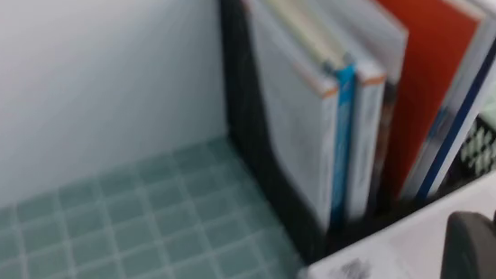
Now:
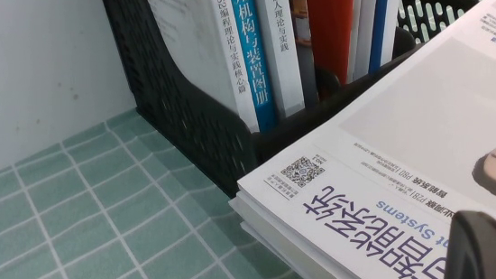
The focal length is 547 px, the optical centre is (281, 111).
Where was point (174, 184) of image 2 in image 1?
[252, 218]
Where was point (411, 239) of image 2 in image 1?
out of view
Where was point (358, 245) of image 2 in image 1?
out of view
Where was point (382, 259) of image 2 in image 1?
out of view
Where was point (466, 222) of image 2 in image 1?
on the gripper
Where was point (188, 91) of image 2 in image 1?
[282, 170]
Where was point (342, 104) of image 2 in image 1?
[392, 221]
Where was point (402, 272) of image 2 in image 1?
out of view
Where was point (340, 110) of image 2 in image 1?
[390, 225]
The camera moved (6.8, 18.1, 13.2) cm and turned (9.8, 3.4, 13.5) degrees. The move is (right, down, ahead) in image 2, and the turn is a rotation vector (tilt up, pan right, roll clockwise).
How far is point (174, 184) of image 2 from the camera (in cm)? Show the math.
Same point in image 1: (252, 218)
Lens distortion: small
Corrected for the turn = (252, 218) rotated by (-9.8, -3.4, -13.5) degrees = (256, 327)
Shift in y = 327 - 184 = 143 px
Pixels from centre = 327 - 111 = 216 px
Depth = (focal length · move down - pixels from centre · move ahead) / shift = (547 · 18.1 - 216 · 13.2) / 143 = (9900.7 - 2851.2) / 143 = 7049.5 / 143 = 49.3 cm
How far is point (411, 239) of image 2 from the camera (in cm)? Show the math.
Same point in image 1: out of view, so can't triangulate
Depth by eye ≈ 29.5 cm
